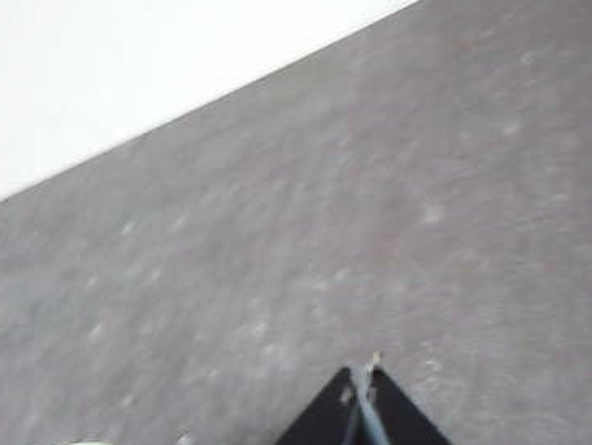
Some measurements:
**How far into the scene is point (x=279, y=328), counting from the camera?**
About 20 inches.

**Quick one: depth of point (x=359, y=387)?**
Somewhere near 5 inches.

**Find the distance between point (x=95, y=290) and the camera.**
About 27 inches from the camera.

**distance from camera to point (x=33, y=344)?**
Point (x=33, y=344) sits about 27 inches away.

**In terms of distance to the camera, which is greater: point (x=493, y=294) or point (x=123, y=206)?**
Point (x=123, y=206), it's more distant.

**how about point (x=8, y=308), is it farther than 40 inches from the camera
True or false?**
False.

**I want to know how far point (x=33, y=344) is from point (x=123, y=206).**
Around 7 inches.

